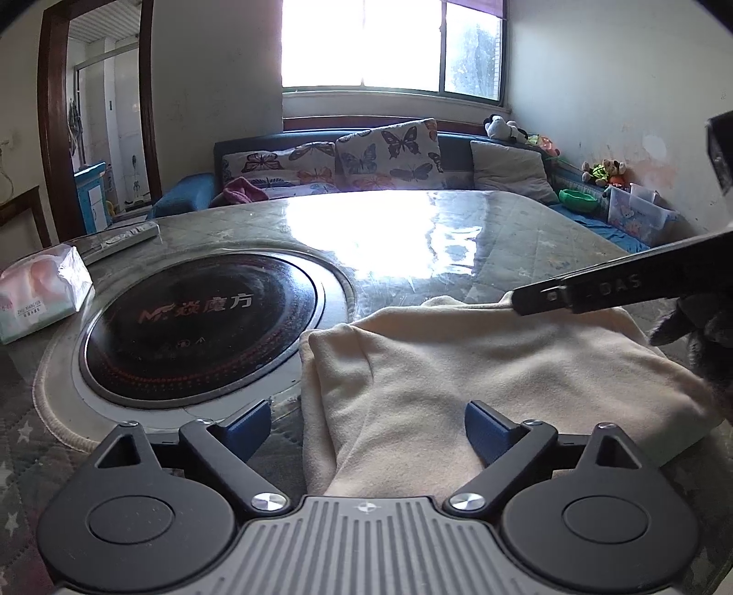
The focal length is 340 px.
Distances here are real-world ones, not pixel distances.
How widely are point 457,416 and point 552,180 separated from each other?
2.534 m

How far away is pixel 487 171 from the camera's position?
192.3cm

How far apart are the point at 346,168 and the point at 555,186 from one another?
1.497 meters

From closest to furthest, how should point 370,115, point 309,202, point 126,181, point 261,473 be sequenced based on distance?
point 261,473, point 309,202, point 370,115, point 126,181

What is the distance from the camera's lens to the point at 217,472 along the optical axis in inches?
2.64

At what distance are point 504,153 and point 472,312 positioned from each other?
2.142m

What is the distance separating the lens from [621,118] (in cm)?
147.7

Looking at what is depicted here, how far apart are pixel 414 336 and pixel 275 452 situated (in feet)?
0.347

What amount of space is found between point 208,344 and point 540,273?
335 mm

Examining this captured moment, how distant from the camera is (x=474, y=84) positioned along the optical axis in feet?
7.947

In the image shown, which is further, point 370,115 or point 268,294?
point 370,115

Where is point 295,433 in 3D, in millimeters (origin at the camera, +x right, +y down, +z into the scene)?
(-39, 59, 172)

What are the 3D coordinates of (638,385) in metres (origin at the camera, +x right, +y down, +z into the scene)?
(0.159, 0.038, 0.151)

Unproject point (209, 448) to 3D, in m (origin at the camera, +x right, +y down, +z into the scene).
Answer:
(-0.041, 0.033, 0.076)

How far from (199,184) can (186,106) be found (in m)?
0.662

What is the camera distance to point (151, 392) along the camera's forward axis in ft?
0.629

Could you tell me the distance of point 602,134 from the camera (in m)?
1.685

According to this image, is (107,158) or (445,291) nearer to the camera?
(445,291)

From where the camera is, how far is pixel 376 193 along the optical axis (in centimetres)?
58.2

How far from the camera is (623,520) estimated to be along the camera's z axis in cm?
4.2

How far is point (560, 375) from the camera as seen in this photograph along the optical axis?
17.8 centimetres

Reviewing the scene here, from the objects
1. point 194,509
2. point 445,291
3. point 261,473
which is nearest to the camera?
point 194,509

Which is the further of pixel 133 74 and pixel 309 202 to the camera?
pixel 133 74
